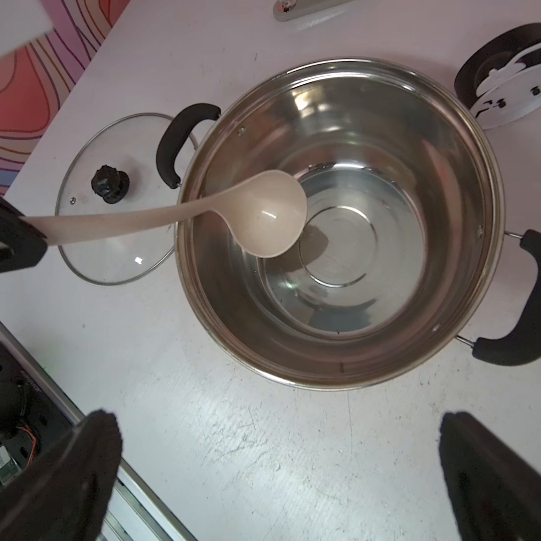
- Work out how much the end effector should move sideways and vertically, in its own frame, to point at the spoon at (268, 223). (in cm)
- Left by 2.0 centimeters, down by 4.9 centimeters
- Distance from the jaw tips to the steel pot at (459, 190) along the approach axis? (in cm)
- Approx. 20.7 centimeters
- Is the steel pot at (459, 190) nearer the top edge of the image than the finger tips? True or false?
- True
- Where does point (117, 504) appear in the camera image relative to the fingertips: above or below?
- Below
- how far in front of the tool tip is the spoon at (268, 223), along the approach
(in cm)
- Approx. 25.1 centimeters
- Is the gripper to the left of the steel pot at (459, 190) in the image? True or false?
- True
